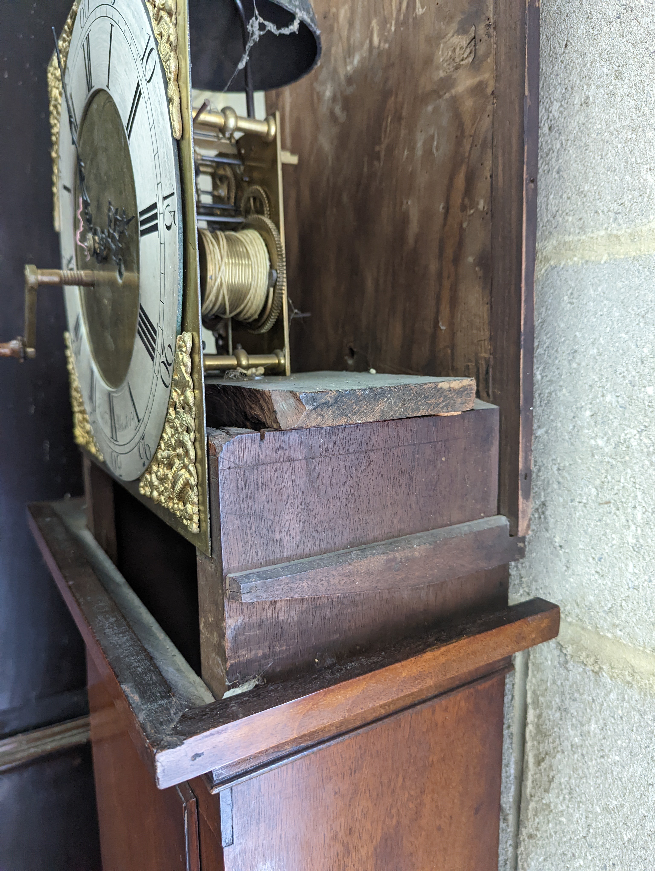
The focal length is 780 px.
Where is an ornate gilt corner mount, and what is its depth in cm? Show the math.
Pixel: (177, 446)
Endpoints: (175, 516), (183, 333)
Apparent size = sqrt((183 - 175)**2 + (516 - 333)**2) = 183 px
True size ~ 8.2 cm
Distance = focal length * true size / apparent size = 780 * 8.2 / 183 = 35.0 cm
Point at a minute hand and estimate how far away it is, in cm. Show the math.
Pixel: (77, 149)
Endpoints: (54, 29), (92, 234)
Apparent size = sqrt((92 - 54)**2 + (234 - 29)**2) = 208 px
True size ~ 12.6 cm
Distance = focal length * true size / apparent size = 780 * 12.6 / 208 = 47.2 cm
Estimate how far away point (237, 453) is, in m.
0.327
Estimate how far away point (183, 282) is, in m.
0.336
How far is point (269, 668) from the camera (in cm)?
34.8
